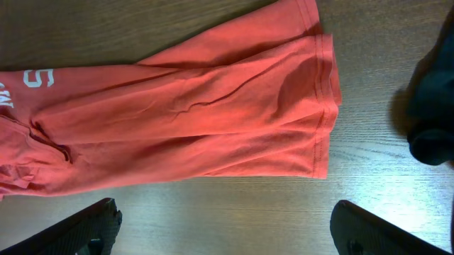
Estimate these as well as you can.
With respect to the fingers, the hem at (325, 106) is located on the right.
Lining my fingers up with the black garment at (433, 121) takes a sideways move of 19.9 centimetres right.
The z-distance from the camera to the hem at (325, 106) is 21.3 centimetres.
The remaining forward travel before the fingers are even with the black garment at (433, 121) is 13.1 centimetres.
